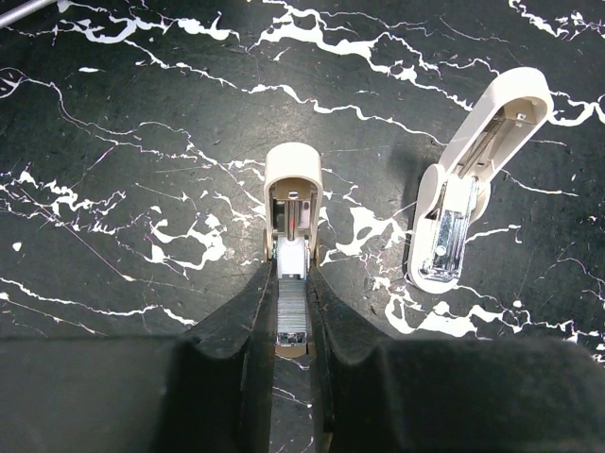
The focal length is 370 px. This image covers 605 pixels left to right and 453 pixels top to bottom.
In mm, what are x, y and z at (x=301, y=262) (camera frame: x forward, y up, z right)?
(144, -13, 2)

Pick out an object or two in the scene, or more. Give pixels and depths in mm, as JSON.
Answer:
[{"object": "counter", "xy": [143, 142], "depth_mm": 200}, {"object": "stapler", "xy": [294, 184], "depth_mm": 135}]

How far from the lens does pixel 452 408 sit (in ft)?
0.098

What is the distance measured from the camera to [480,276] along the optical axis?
204 millimetres

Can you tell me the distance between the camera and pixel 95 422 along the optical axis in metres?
0.029

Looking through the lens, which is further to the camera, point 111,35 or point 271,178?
point 111,35

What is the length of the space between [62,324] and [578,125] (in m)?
0.306

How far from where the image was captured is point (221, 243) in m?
0.198

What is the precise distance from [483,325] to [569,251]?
65 mm

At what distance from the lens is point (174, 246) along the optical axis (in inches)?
7.77

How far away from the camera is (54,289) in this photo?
7.62 inches

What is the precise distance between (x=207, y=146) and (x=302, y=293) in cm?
10.2

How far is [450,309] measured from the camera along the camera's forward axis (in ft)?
0.662

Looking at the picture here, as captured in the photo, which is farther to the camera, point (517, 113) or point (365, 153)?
point (365, 153)

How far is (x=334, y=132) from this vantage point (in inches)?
8.04

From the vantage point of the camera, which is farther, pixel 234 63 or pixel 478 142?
pixel 234 63

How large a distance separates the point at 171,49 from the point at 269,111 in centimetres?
6.4

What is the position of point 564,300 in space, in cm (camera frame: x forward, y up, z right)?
(20.5, -4.0, 15.1)
